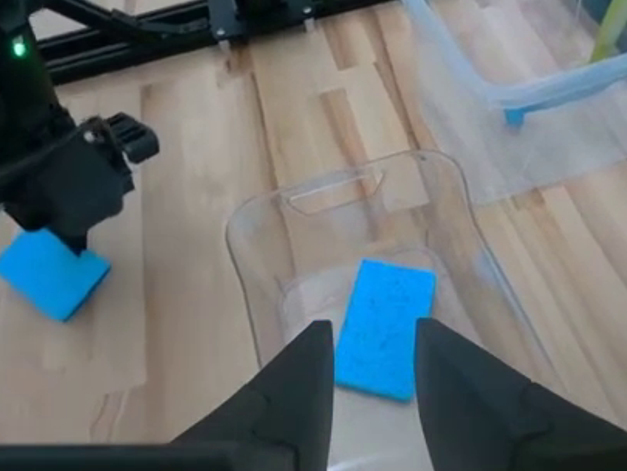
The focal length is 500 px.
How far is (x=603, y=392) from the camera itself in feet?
1.14

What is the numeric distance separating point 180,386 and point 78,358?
0.326 ft

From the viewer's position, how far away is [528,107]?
334 mm

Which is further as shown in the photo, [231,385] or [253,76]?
[253,76]

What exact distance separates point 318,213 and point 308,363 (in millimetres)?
315

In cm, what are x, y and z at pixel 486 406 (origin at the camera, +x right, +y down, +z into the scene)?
(2.4, 2.4, 6.7)

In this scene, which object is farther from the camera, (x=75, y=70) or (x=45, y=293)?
(x=75, y=70)

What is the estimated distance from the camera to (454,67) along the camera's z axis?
0.34m

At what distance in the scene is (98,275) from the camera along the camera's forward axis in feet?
1.49

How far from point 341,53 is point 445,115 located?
0.20 m

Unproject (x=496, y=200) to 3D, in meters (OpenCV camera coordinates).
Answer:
(0.166, -0.031, 0.450)

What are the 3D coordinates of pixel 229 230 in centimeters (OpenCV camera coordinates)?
(-5.7, -0.3, 34.5)

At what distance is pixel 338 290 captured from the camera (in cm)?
42.5

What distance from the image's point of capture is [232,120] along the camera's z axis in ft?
1.83

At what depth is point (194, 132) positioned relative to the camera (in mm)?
555

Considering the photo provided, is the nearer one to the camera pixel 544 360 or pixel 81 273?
pixel 544 360

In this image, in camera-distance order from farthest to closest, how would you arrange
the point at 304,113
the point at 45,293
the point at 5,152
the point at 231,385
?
the point at 304,113, the point at 45,293, the point at 231,385, the point at 5,152

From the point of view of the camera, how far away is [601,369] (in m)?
0.36

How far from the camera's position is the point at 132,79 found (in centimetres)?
62.1

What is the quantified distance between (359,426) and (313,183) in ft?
0.59

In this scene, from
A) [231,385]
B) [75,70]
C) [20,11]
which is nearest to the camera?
[20,11]

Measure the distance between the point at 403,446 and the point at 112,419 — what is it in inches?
8.95

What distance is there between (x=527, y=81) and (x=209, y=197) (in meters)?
0.35
